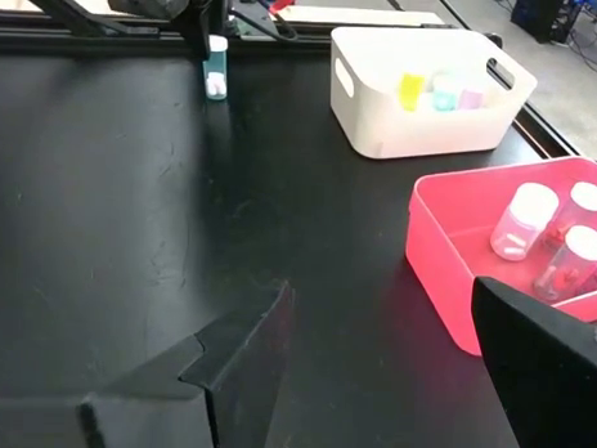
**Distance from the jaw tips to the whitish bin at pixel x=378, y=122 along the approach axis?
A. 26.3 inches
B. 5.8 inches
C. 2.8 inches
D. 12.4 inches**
D.

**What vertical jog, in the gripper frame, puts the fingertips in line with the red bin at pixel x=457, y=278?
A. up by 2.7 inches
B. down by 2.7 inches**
B.

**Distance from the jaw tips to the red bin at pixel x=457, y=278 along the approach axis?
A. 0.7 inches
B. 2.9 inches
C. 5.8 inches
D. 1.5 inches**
C.

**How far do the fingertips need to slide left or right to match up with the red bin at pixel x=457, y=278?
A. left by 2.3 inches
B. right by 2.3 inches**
B.

